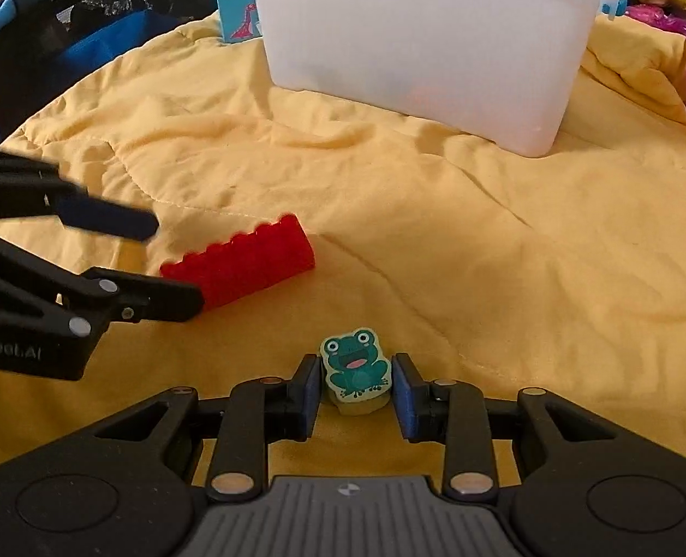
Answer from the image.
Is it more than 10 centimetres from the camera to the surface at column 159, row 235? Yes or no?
yes

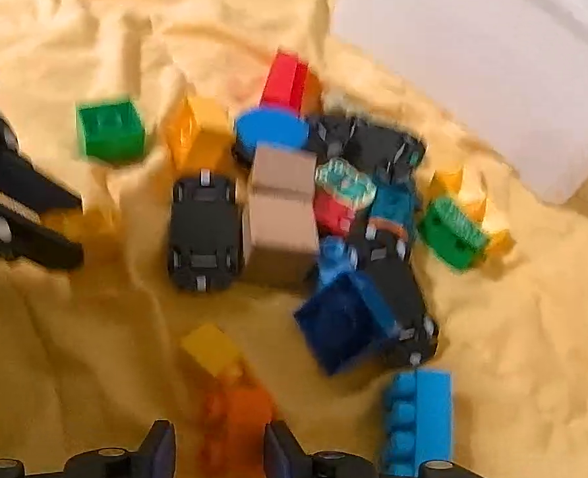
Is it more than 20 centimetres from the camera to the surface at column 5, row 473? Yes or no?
no

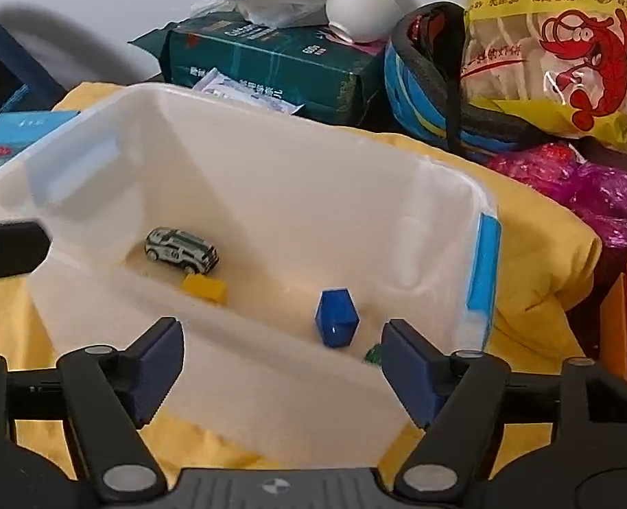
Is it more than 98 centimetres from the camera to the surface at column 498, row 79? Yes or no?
no

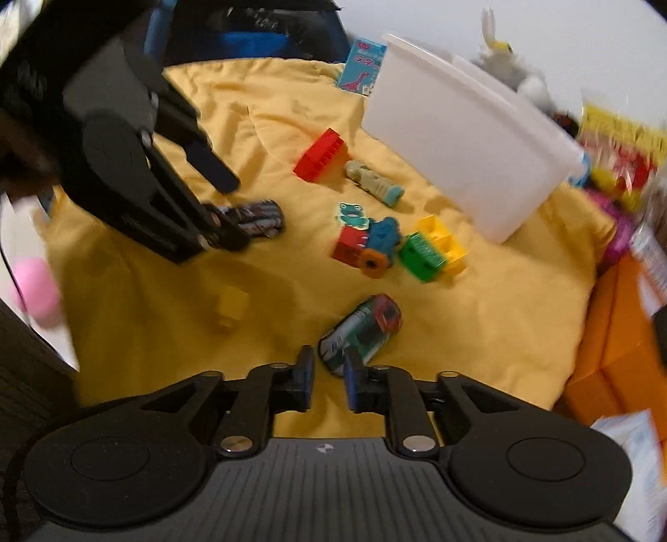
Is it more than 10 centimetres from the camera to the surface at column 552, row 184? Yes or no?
yes

